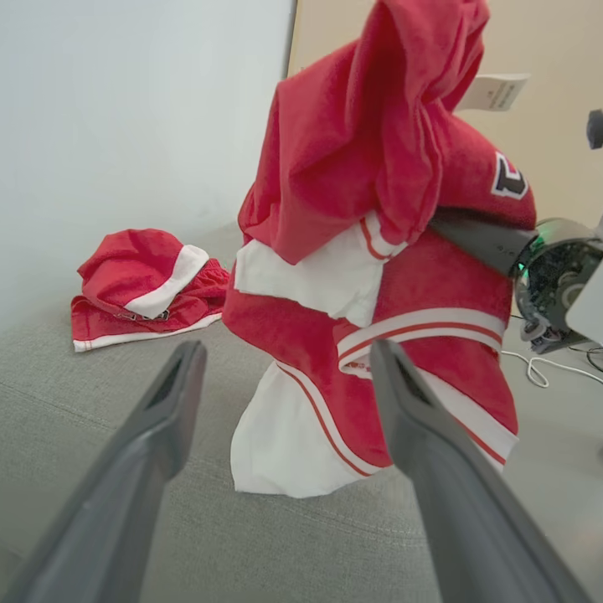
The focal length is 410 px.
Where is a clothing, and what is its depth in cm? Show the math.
Position in the image: (156, 281)
Edge pixels: (77, 295), (223, 269)
Apparent size = sqrt((223 - 77)^2 + (295 - 269)^2) = 148 px
True size ≈ 16.7 cm
Depth = focal length * true size / apparent size = 410 * 16.7 / 148 = 46.3 cm
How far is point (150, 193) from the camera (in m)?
0.974
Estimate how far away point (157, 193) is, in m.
0.999
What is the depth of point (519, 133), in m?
1.303
